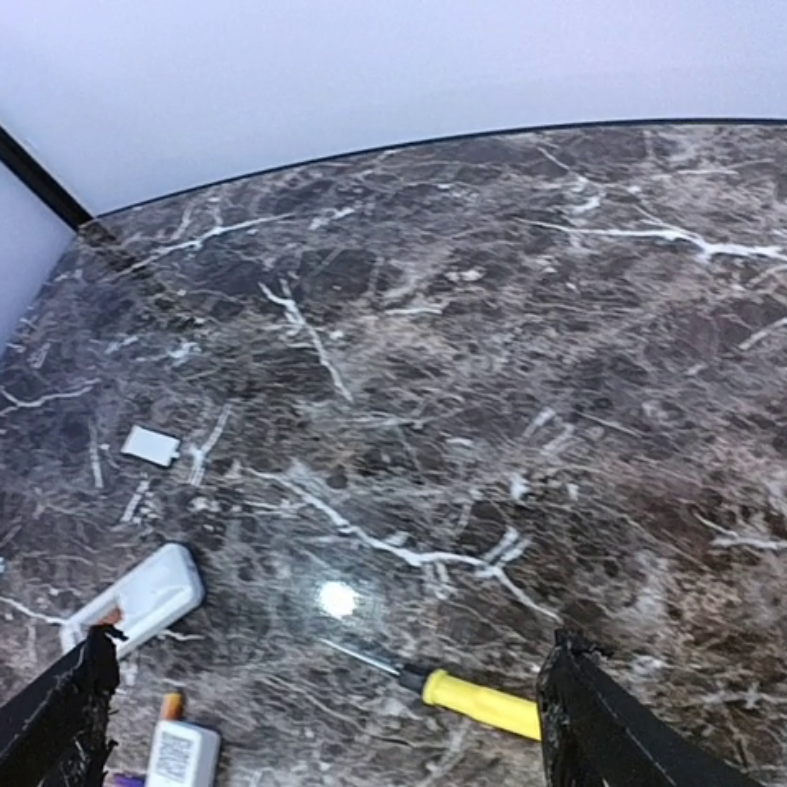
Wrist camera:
<question>Dragging both straight at the camera, does the yellow-handled screwdriver near (505, 712) reach it after the marble near (494, 389)?
A: yes
B: no</question>
<answer>B</answer>
<question>If the image were displayed upside down on a monitor, which of the yellow-handled screwdriver near (505, 712) or the marble near (494, 389) would a viewer see further up the screen?
A: the yellow-handled screwdriver
B: the marble</question>
<answer>A</answer>
<question>Under the convention that brightness falls off with distance from the lens in a depth image, which object shows up more brightly, the marble near (494, 389) or the yellow-handled screwdriver near (505, 712)?
A: the marble
B: the yellow-handled screwdriver</question>
<answer>B</answer>
